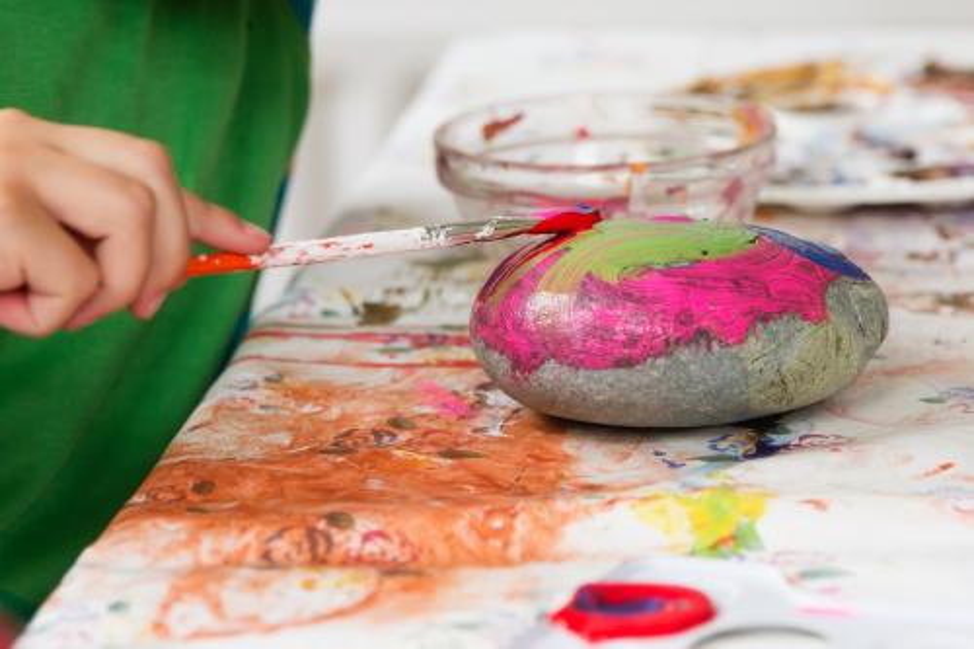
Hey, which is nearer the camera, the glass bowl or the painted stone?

the painted stone

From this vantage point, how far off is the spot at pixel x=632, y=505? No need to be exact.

approximately 60 cm

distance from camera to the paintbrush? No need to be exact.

approximately 68 cm

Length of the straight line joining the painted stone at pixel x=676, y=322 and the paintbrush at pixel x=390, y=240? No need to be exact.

approximately 9 cm

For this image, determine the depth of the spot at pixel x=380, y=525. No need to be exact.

approximately 60 cm

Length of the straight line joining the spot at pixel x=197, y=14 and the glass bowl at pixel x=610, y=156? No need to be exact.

approximately 16 cm

